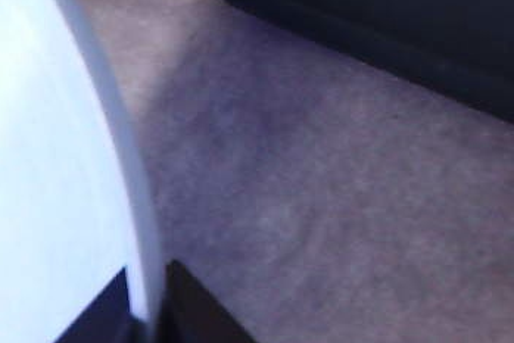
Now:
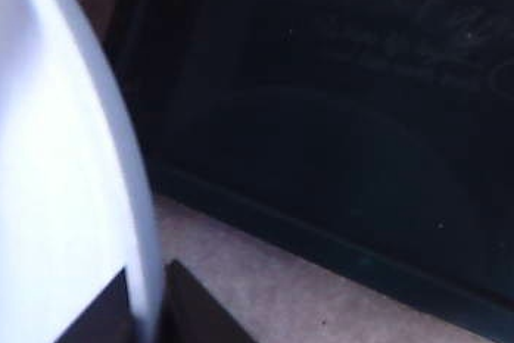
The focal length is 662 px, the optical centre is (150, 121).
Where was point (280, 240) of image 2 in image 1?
[372, 54]
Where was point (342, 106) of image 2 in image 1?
out of view
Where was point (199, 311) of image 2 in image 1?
on the gripper
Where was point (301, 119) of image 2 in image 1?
out of view
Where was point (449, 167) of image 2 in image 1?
out of view
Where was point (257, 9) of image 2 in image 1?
out of view
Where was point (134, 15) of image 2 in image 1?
out of view
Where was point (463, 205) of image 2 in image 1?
out of view
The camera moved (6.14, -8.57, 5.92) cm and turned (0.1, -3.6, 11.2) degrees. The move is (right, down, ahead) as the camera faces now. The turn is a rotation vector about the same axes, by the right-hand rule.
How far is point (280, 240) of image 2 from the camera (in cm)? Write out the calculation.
In image 1: (372, 54)
Lens distortion: small
With the camera's turn undone = (372, 54) rotated by (-0.1, 3.6, -11.2) degrees = (401, 7)
Disparity in y = 7 − 240 = -233 px
Pixels from centre = 7 − 121 = -114 px
Depth = (focal length × move down − pixels from centre × move ahead) ÷ disparity = (662 × (-8.57) − (-114) × 5.92) ÷ (-233) = (-5673.34 − (-674.88)) ÷ (-233) = -4998.46 ÷ (-233) = 21.5 cm
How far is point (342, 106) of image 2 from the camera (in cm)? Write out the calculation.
In image 1: out of view, so can't triangulate
Depth ≈ 21.1 cm
